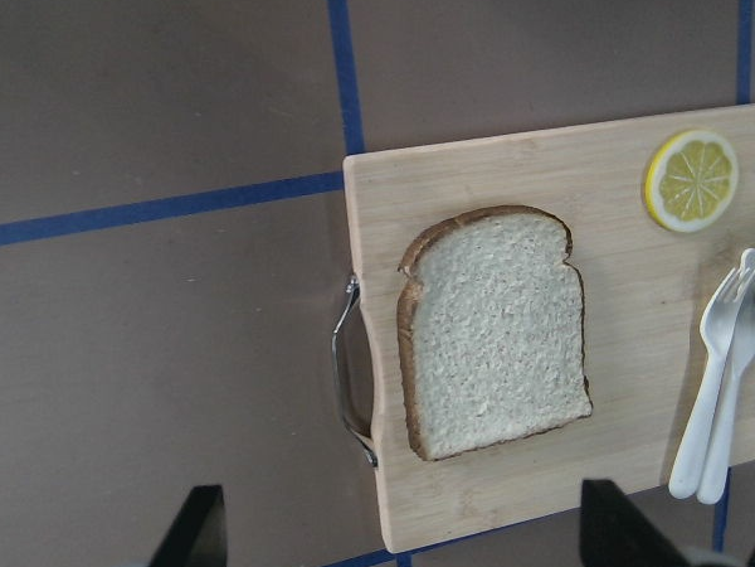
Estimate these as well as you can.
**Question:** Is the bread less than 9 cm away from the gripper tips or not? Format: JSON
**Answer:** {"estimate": false}

